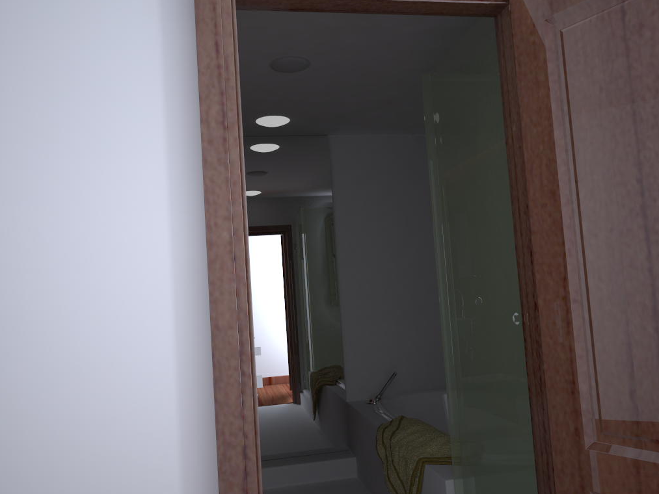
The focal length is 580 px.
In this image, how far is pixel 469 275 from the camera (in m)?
2.07

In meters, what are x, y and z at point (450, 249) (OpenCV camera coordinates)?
(0.47, 0.01, 2.23)

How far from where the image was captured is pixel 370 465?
3.39 m

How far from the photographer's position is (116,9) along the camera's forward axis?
1293 mm

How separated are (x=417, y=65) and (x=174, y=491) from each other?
236 centimetres

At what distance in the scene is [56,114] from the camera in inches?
49.1

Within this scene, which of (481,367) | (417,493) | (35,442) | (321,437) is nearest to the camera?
(35,442)

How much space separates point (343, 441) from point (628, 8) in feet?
10.9

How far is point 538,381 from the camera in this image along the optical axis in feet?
4.62

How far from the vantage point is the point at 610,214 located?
1.22 meters

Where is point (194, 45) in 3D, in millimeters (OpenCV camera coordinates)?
(-308, -461, 1318)

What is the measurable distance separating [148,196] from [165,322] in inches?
10.9

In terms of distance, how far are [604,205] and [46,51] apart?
1249 mm

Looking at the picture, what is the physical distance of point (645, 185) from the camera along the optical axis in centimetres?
116

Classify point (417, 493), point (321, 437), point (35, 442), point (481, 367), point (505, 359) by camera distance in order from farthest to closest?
point (321, 437) → point (417, 493) → point (481, 367) → point (505, 359) → point (35, 442)

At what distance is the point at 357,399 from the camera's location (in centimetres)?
398

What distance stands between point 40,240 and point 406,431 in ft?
6.90

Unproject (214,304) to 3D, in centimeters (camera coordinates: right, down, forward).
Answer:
(-24, 12, 122)

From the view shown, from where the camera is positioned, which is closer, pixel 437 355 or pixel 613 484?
pixel 613 484

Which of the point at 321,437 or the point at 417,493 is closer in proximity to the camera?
the point at 417,493

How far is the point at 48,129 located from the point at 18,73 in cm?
14

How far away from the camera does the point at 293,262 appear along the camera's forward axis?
3962mm
